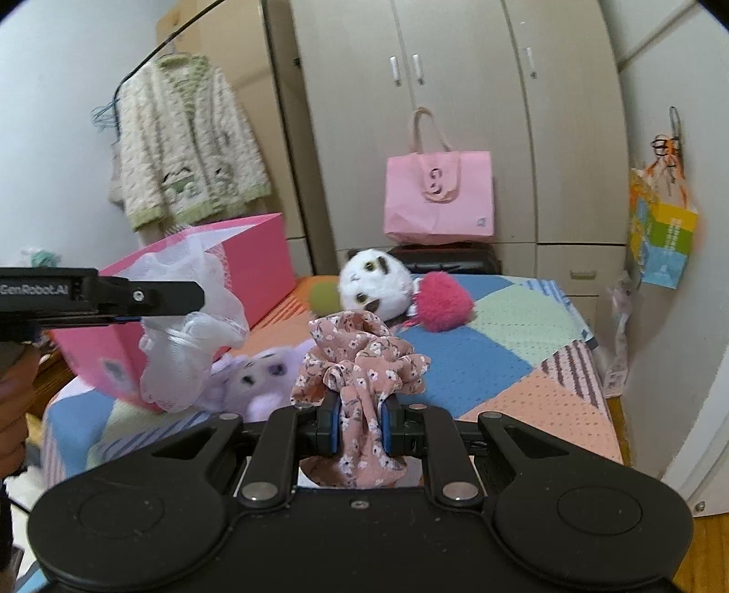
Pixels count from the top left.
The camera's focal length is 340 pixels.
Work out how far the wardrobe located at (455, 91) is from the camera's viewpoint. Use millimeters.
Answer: 842 mm.
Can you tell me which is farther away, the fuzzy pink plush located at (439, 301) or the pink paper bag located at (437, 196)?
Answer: The pink paper bag.
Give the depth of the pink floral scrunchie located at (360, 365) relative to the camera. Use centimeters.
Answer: It's about 12.8 cm away.
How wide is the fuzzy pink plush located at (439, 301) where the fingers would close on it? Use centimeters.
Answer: Something like 6.0 cm.
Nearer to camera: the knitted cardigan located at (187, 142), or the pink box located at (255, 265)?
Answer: The pink box.
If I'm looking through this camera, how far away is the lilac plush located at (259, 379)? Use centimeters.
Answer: The camera is 23.4 cm from the lilac plush located at (259, 379).
